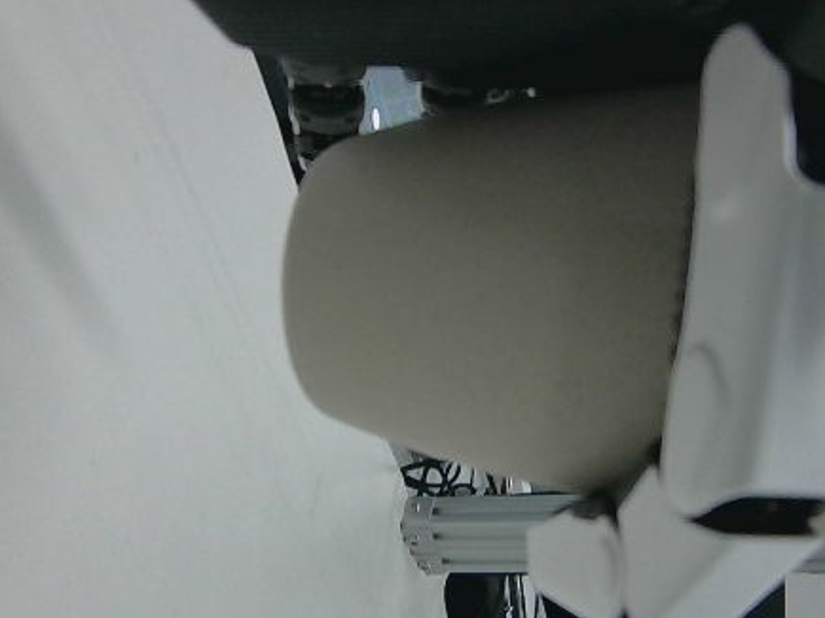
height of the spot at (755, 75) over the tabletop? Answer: 24.6cm
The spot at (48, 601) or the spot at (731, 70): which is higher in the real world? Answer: The spot at (731, 70)
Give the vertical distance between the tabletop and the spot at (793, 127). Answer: 24.9cm
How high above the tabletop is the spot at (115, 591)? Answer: 0.0cm
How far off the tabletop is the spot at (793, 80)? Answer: 24.9cm
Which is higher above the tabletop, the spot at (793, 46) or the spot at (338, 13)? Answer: The spot at (793, 46)
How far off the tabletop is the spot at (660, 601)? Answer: 23.4cm
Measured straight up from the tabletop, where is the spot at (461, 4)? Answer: 21.8cm
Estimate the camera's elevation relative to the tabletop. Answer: 24.0cm
